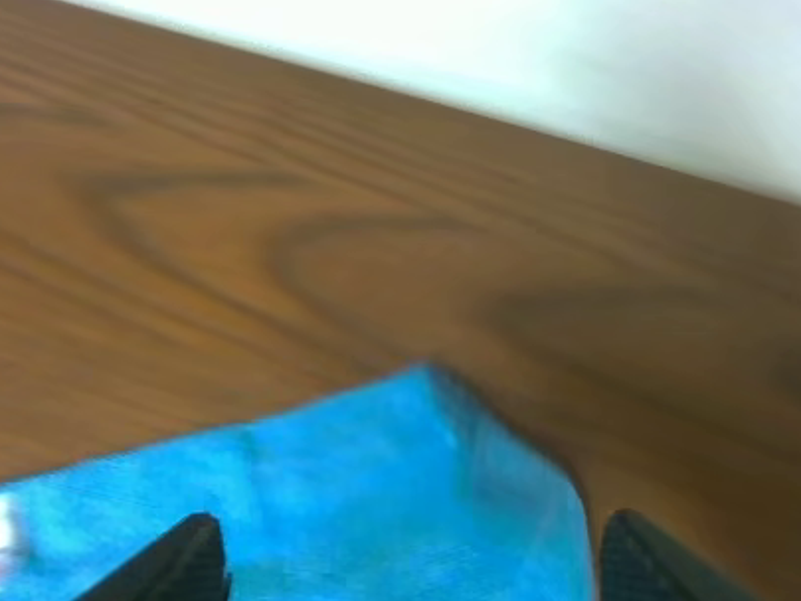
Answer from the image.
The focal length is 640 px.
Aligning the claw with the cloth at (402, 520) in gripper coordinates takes 0.001 m to the left and 0.107 m down.
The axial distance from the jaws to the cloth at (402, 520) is 0.132 m.
